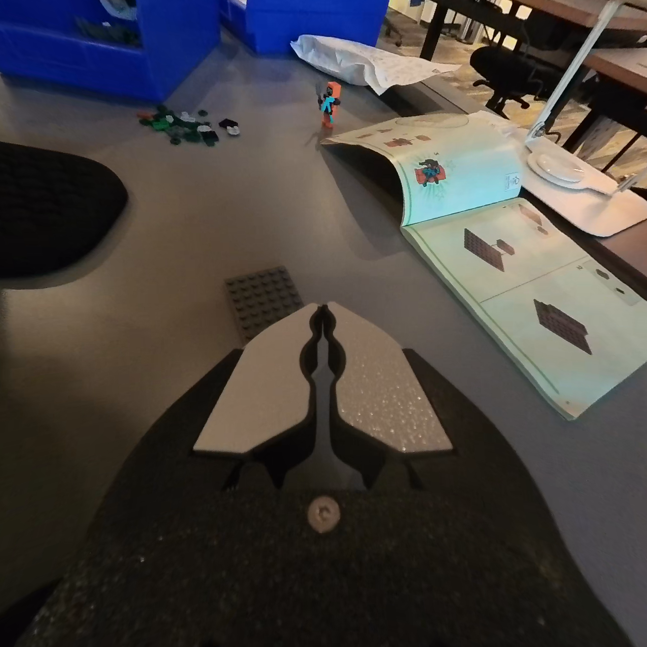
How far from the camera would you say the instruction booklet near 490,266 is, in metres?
The depth is 0.25 metres.
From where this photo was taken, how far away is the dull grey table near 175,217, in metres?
I'd say 0.24 metres.
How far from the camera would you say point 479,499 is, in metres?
That's 0.06 metres.
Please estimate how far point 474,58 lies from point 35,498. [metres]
roughly 2.62 metres
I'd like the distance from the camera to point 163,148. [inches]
It's 11 inches away.
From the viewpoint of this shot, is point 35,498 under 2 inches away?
no
